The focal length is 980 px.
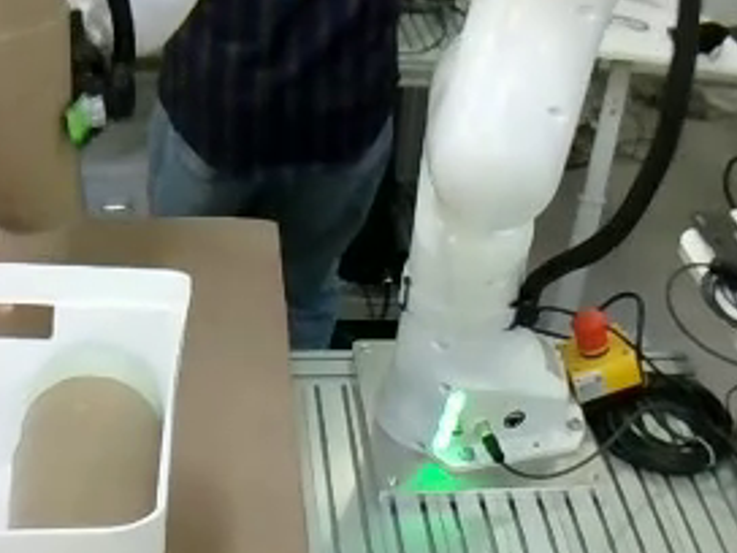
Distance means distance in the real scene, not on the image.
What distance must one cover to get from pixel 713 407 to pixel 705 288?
5.70 inches

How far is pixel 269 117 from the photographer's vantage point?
3.784 ft

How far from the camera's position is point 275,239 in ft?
3.47

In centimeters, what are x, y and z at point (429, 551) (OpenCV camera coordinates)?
(6.0, 25.5, 89.5)

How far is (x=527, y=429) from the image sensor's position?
985 mm

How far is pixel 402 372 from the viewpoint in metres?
0.97

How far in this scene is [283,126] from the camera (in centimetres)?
116.3

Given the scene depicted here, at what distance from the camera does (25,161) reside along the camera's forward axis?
0.64 meters

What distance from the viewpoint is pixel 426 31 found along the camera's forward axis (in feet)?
7.01

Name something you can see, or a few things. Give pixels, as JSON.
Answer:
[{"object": "tan cup", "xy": [82, 451]}]

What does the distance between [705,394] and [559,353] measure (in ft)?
0.68

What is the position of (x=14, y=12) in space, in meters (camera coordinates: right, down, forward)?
(-0.210, -0.168, 0.564)

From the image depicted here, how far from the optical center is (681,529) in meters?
0.95

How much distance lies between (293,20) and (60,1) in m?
0.50
